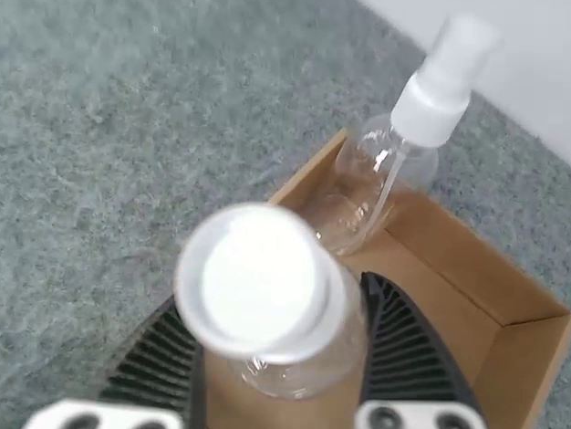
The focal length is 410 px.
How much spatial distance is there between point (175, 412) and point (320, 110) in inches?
9.49

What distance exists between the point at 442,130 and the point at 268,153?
0.462 feet

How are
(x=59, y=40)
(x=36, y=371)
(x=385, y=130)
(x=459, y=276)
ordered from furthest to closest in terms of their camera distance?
(x=59, y=40)
(x=459, y=276)
(x=36, y=371)
(x=385, y=130)

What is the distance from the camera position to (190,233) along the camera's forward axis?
0.237 meters

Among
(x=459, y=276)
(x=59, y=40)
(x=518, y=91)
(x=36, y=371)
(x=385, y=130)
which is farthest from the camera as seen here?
(x=518, y=91)

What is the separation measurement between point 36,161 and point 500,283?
0.268 meters

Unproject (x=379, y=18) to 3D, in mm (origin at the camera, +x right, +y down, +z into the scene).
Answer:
(77, -159, 335)

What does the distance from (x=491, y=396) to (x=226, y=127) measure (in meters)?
0.217

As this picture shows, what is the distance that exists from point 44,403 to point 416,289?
0.664 feet

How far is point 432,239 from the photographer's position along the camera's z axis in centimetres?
23.6

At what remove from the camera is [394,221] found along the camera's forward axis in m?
0.247

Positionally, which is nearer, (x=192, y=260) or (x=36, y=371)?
(x=192, y=260)

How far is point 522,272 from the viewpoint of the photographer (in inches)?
8.16

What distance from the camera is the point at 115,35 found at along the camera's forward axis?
0.922 ft

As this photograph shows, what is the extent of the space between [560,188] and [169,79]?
0.289 metres

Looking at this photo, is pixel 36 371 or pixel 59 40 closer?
pixel 36 371

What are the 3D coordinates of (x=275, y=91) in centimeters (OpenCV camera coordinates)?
(-0.7, -8.6, 28.7)

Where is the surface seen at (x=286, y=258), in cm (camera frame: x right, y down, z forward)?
(0.0, 0.8, 7.3)

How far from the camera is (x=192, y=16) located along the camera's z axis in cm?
29.8

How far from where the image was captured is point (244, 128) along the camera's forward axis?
0.271m

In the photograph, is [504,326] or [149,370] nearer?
[149,370]

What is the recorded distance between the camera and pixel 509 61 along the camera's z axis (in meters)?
0.294

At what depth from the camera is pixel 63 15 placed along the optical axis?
0.280 m
